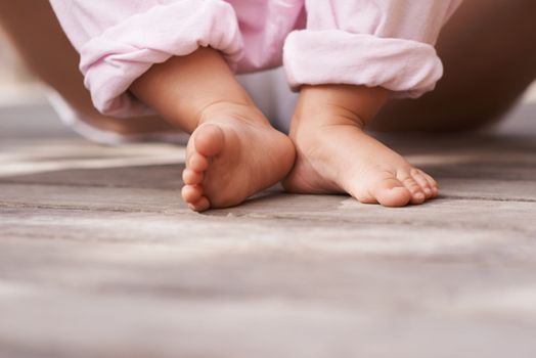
Q: distance from camera to pixel 235,160? Roughly is fine. Write numbers in words.
A: Eighty-five centimetres.
Q: Is the camera closer to the clothing cuff at pixel 361,60 than to pixel 422,249?
A: No.
Q: depth of pixel 485,285
Roughly is fine. Write numbers in words.
A: Sixty-six centimetres.
Q: distance from pixel 422,249 to the clothing cuff at pixel 361,60? Roughly is fine. Write numbers in words.
A: Twenty-one centimetres.
Q: what is distance of pixel 377,293 to the camera
Roughly is fine. Write numbers in words.
A: Sixty-five centimetres.
Q: Length of the straight line joining pixel 485,285 and pixel 235,160? Roughly is fine. Write numbers in words.
A: Twenty-four centimetres.
